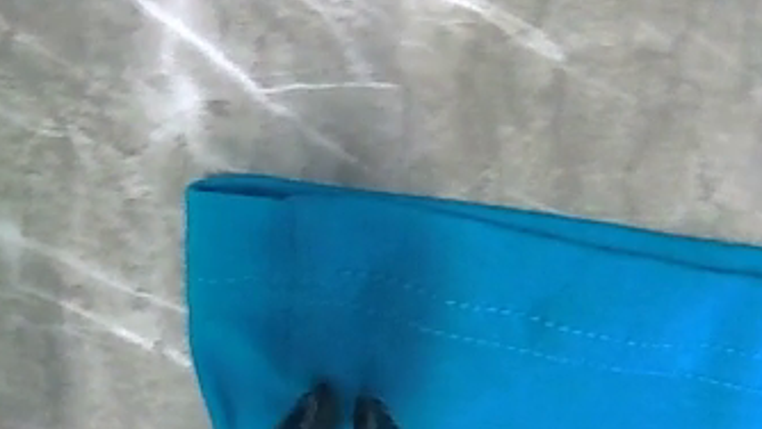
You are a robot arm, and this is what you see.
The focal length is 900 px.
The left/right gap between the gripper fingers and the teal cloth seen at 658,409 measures 54 mm right.
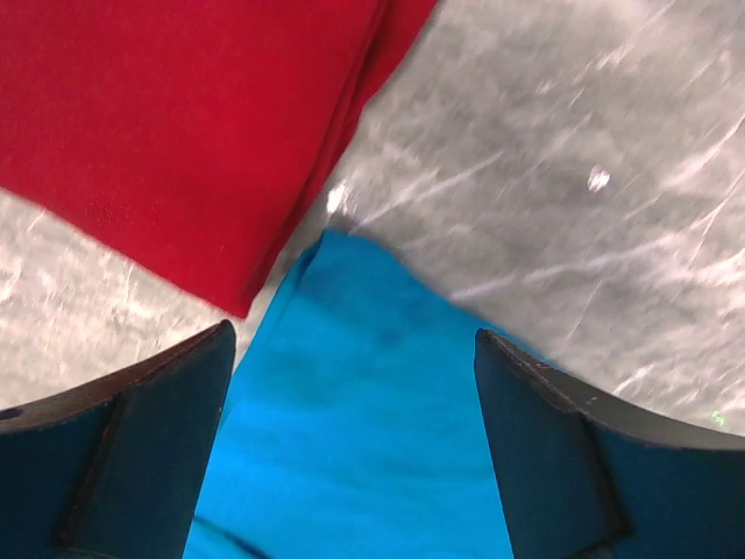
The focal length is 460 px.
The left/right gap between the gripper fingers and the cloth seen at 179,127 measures 52 mm left.
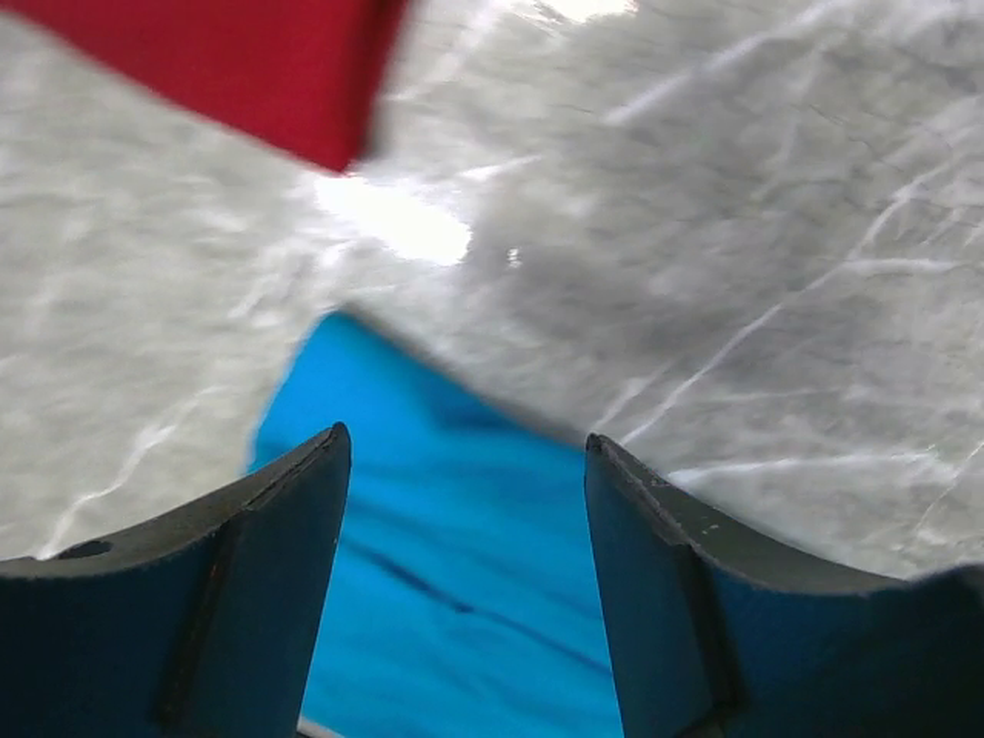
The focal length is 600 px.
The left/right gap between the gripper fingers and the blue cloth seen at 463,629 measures 6 mm left.
